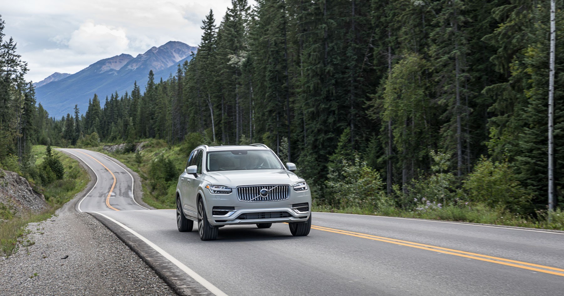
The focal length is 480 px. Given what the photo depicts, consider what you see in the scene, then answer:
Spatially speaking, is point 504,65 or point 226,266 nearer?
point 226,266

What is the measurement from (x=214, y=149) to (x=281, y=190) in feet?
8.14

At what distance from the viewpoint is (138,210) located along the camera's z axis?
97.8 feet

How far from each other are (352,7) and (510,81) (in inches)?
840

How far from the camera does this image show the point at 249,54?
61594 mm

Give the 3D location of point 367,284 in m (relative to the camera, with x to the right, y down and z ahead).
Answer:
(1.05, 1.68, 5.88)

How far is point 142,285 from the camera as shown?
20.2 feet

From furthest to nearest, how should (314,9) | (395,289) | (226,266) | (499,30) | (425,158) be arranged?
1. (314,9)
2. (425,158)
3. (499,30)
4. (226,266)
5. (395,289)

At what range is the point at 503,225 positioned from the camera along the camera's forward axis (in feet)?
41.3

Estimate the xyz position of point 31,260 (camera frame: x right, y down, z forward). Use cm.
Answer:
(-458, 205, 873)

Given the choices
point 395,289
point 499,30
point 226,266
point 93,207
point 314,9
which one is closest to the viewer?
point 395,289

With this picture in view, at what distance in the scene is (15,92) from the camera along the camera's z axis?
7550 centimetres

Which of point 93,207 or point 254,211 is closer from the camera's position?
point 254,211

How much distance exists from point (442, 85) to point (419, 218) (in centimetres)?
1873

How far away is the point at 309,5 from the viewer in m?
45.0

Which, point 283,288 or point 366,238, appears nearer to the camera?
point 283,288

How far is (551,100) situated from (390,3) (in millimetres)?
21148

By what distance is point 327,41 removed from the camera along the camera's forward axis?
1736 inches

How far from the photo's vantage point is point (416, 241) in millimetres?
9555

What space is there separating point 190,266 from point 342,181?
19.4 metres

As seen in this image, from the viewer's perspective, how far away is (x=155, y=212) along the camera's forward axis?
82.1 ft

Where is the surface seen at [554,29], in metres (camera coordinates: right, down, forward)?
(11.91, -5.20, 20.89)

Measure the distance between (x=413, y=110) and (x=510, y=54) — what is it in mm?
8596
